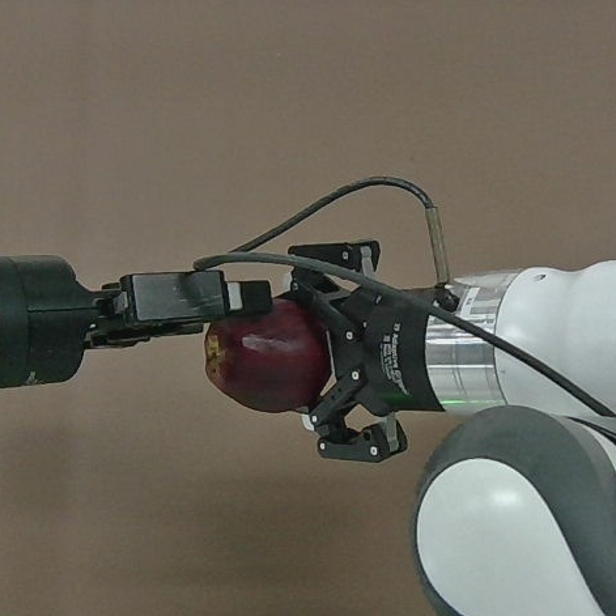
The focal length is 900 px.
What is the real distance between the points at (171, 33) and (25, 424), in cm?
42.0
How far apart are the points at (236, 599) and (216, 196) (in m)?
0.392
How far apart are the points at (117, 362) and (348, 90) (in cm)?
35.8
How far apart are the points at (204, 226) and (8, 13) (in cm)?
30.9
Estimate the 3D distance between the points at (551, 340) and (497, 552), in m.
0.132
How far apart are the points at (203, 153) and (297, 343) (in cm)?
39.0
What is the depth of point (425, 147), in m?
0.907
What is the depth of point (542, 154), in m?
0.905
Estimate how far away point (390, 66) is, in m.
0.922
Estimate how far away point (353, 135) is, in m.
0.907
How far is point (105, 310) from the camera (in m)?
0.523
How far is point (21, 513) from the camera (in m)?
0.847
